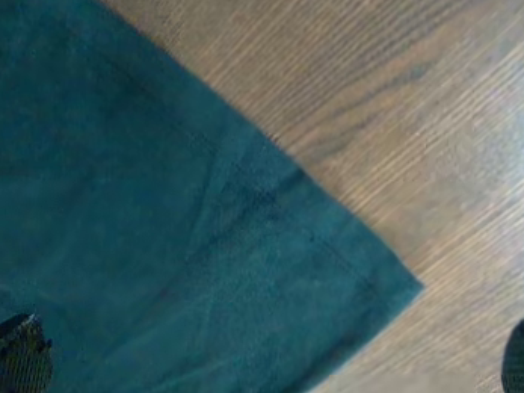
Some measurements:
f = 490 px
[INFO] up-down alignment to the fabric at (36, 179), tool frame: Down by 0.06 metres.
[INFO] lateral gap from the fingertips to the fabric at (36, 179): Left by 0.14 metres.
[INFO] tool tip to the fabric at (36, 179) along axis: 0.18 metres.
